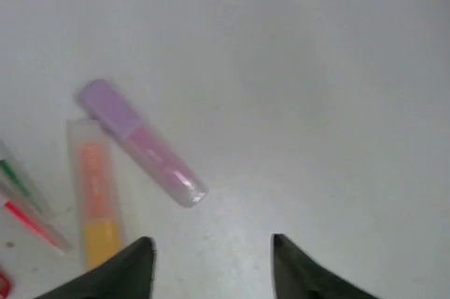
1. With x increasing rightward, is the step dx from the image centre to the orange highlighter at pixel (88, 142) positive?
no
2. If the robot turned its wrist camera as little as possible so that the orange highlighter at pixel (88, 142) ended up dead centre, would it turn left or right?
left
